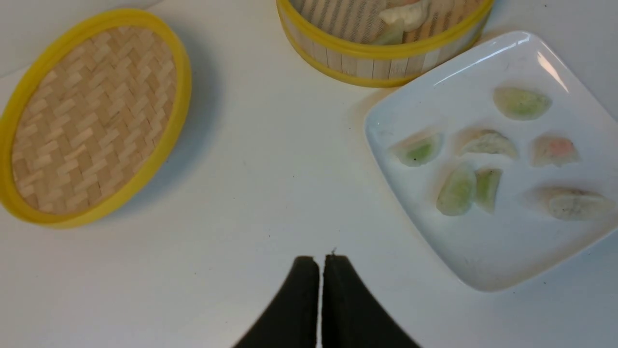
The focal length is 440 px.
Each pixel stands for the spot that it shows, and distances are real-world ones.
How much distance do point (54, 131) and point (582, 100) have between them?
23.56 inches

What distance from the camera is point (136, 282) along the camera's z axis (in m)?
0.462

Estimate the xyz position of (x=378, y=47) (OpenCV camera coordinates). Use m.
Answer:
(0.069, -0.135, 0.447)

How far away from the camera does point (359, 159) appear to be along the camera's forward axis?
484 millimetres

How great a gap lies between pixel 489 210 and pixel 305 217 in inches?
7.50

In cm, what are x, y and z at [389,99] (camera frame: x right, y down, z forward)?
(8.7, -8.8, 48.2)

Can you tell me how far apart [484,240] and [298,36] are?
0.970ft

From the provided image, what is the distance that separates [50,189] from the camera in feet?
1.563

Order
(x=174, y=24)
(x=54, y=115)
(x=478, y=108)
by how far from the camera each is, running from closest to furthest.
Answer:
1. (x=478, y=108)
2. (x=54, y=115)
3. (x=174, y=24)

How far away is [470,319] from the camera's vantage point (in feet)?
1.392

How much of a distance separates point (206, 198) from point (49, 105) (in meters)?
0.232

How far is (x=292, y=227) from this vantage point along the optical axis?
466mm

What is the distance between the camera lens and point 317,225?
465mm

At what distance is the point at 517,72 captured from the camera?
1.627ft

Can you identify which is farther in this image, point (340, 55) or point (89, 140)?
point (89, 140)

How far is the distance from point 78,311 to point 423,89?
0.442 metres

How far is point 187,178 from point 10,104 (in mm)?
238

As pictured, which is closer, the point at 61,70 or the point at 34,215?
the point at 34,215

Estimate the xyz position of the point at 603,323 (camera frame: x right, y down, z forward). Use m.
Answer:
(0.278, 0.137, 0.415)

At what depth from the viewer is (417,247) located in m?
0.449

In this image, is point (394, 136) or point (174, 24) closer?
point (394, 136)

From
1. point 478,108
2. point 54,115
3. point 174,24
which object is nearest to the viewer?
point 478,108

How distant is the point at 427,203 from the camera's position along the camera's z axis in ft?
1.506
